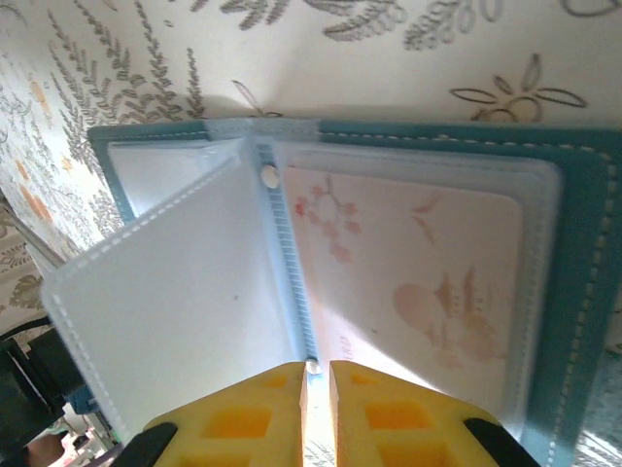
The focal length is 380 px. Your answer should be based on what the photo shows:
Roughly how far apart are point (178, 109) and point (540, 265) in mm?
113

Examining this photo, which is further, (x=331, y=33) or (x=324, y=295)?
(x=324, y=295)

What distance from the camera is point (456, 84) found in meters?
0.065

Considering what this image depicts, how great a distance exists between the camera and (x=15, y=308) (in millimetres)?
555

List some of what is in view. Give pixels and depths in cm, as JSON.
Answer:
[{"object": "pale pink credit card", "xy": [428, 281], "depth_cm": 8.4}, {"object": "card holder", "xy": [582, 292], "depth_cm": 6.5}]

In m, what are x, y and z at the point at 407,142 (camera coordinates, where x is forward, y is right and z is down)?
(0.075, 0.019, -0.018)

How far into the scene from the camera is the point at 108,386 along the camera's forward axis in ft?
0.246

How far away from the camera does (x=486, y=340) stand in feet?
0.264

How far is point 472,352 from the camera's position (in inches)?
3.31

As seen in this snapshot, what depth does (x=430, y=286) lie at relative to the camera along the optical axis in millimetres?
84

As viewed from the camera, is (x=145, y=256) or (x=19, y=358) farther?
(x=19, y=358)

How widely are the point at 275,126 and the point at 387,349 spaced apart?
0.066m

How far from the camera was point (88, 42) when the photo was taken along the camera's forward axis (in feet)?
0.473

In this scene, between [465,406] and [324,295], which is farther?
[324,295]

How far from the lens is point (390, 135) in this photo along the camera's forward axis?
0.077m

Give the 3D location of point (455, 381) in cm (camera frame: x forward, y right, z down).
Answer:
(9.2, 3.5, 3.6)

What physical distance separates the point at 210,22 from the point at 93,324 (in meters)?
0.077

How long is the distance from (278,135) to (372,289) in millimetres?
46
